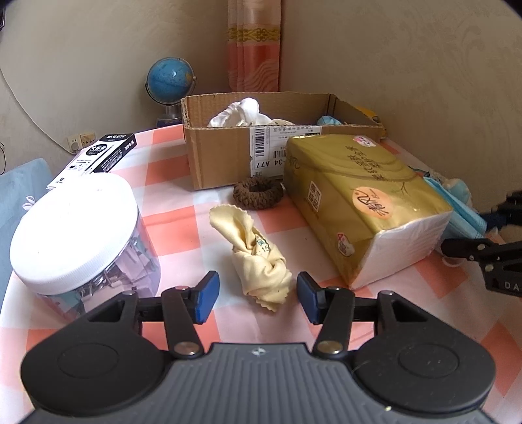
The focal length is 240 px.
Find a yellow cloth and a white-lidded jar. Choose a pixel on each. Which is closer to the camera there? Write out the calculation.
Yellow cloth: pixel (260, 264), depth ≈ 14.2 cm
White-lidded jar: pixel (82, 248), depth ≈ 10.4 cm
Compare the depths: 10.4 < 14.2
Closer: white-lidded jar
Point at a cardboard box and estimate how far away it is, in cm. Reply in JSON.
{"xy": [220, 153], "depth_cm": 22.2}
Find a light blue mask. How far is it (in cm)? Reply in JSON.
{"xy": [466, 224], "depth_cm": 15.5}
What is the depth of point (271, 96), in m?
0.32
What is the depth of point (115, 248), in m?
0.11
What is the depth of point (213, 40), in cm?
91.9
